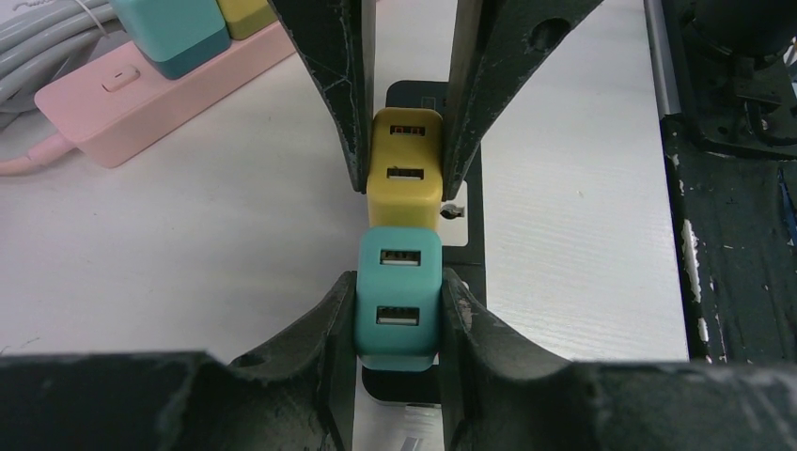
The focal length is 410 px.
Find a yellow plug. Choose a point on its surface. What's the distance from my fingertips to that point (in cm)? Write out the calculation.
Where the fingertips would meet: pixel (399, 277), depth ≈ 14.9 cm
Yellow plug: pixel (405, 176), depth ≈ 13.9 cm
Ahead = object depth - fingertip depth = 13.9 - 14.9 = -1.0 cm
Right of the fingertips ≈ 0.2 cm
Down from the fingertips ≈ -3.6 cm
Distance = √(ahead² + right² + down²) = √((-1.0)² + 0.2² + (-3.6)²) = 3.7 cm
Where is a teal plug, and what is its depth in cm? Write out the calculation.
Position in the image: (399, 272)
Edge pixels: (394, 371), (402, 227)
Apparent size = √((402 - 394)² + (371 - 227)²) = 144 px
Actual size ≈ 4.4 cm
Distance = focal length × actual size / apparent size = 410 × 4.4 / 144 = 12.5 cm
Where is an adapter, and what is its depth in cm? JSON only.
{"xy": [115, 107], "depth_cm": 20.1}
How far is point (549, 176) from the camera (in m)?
0.233
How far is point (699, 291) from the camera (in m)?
0.207
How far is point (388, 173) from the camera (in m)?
0.139
